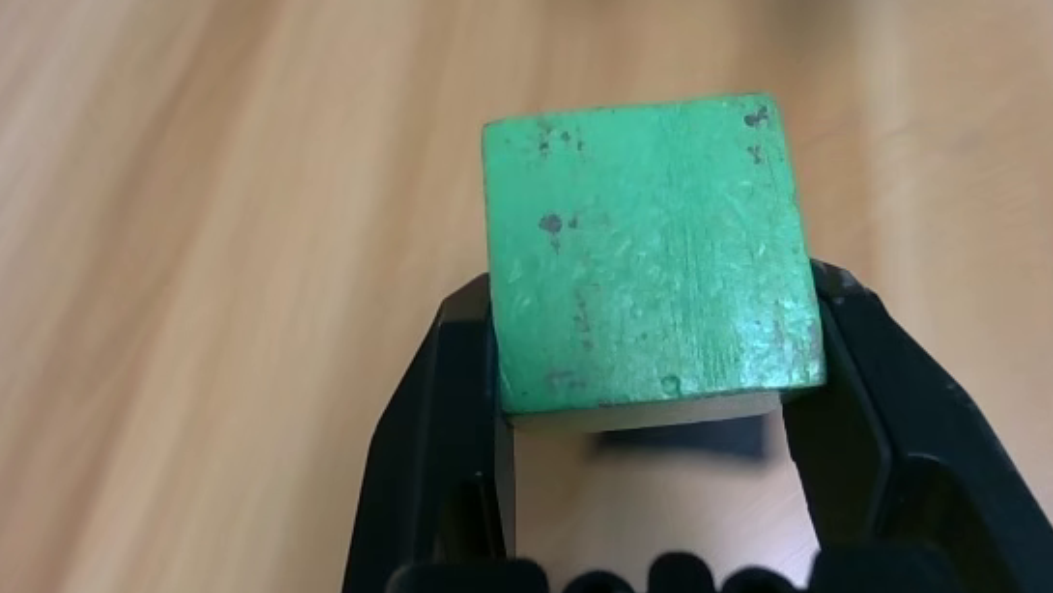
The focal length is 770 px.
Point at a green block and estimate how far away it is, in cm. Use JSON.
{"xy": [650, 275], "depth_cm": 10.5}
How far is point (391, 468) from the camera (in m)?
0.087
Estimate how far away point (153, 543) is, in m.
0.204
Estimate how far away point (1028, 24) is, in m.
0.259
